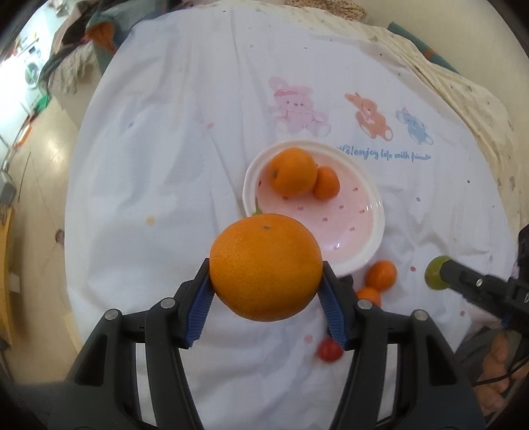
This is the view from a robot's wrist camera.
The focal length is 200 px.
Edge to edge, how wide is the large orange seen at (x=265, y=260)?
I'd say 0.056 meters.
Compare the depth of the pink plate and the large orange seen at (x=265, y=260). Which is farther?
The pink plate, I'd say.
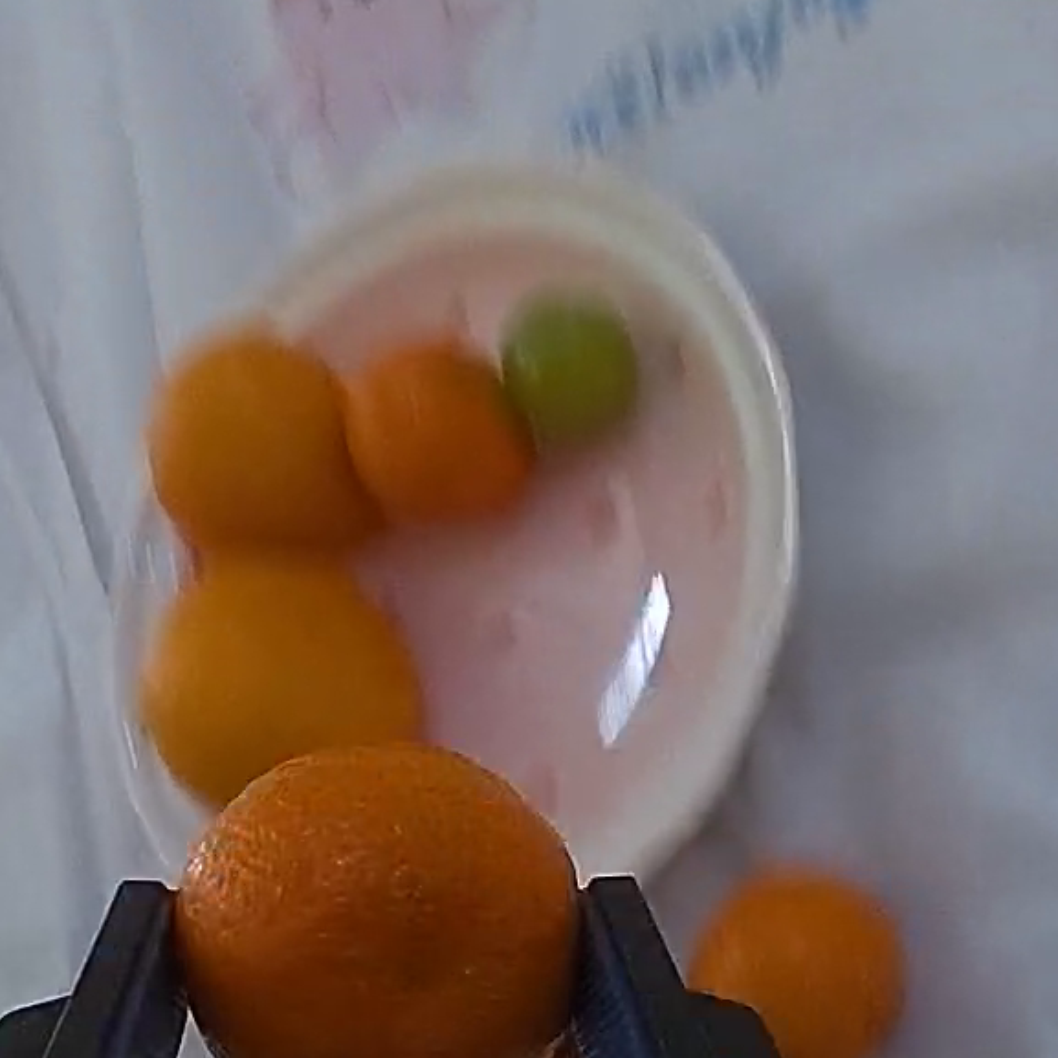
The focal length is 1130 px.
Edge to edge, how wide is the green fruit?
I'd say 0.029 meters.
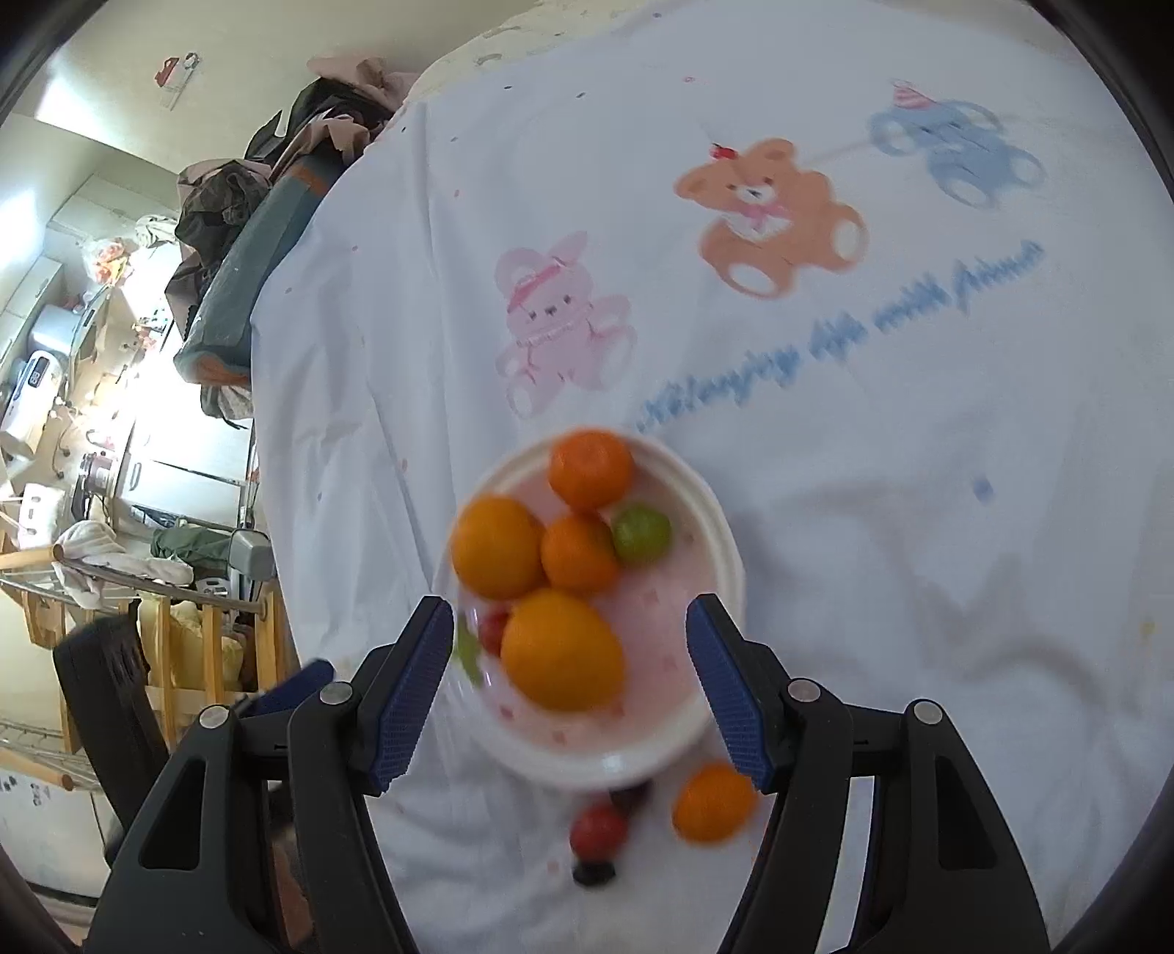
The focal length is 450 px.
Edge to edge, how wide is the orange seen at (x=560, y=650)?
I'd say 0.060 meters.
